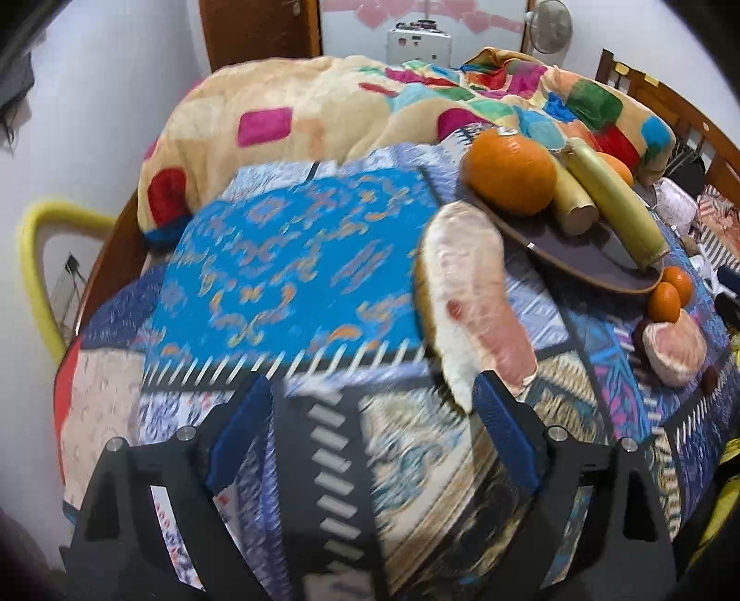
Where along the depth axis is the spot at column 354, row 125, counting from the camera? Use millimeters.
370 mm
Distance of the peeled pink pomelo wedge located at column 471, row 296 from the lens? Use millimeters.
126 mm
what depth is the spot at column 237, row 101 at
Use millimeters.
386 mm
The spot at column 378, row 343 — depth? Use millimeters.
135 mm
